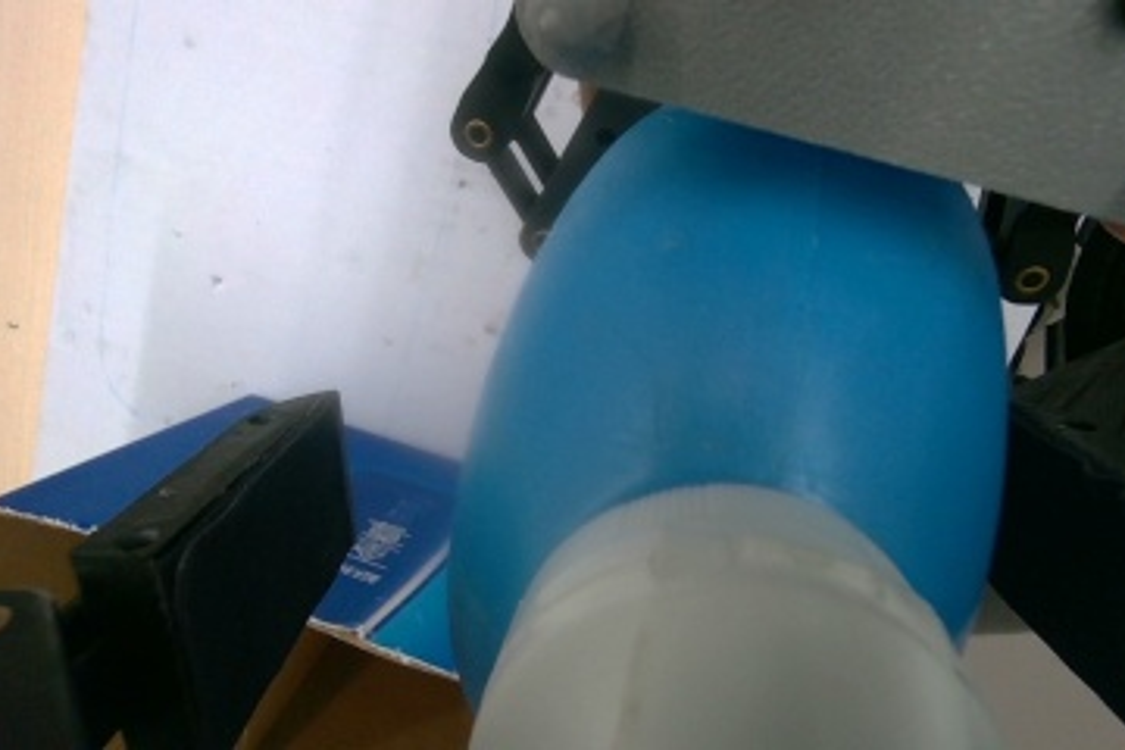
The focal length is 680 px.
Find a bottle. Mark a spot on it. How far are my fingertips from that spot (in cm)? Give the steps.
Where the fingertips would meet: pixel (646, 415), depth ~ 11.2 cm
Bottle: pixel (729, 507), depth ~ 6.0 cm
Forward = object depth - fingertip depth = 6.0 - 11.2 = -5.2 cm
Right of the fingertips ~ 0.2 cm
Down from the fingertips ~ 0.5 cm
Straight-line distance = sqrt(forward**2 + right**2 + down**2) = sqrt((-5.2)**2 + 0.2**2 + 0.5**2) = 5.2 cm
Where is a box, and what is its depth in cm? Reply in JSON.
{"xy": [367, 692], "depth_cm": 32.5}
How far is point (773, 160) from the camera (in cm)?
7.9
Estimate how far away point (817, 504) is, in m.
0.065
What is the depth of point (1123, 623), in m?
0.074
